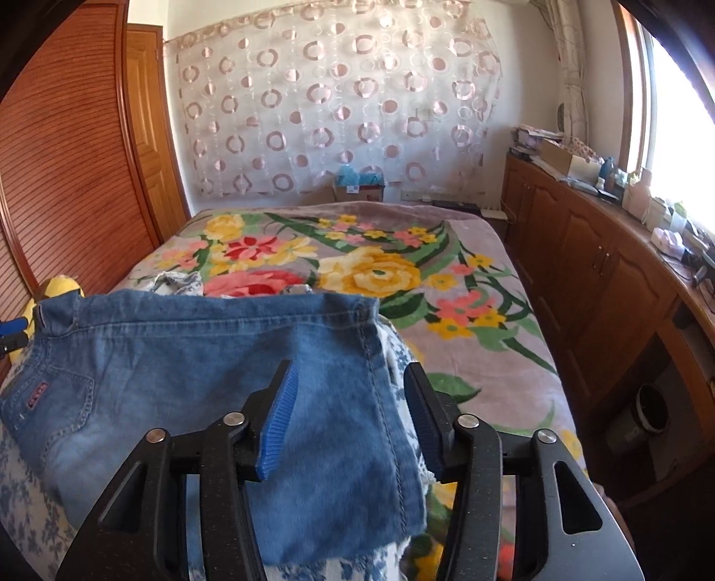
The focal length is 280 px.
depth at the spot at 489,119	1.3 meters
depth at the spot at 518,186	1.4 meters
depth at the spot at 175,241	1.0 meters
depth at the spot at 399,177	1.7 meters
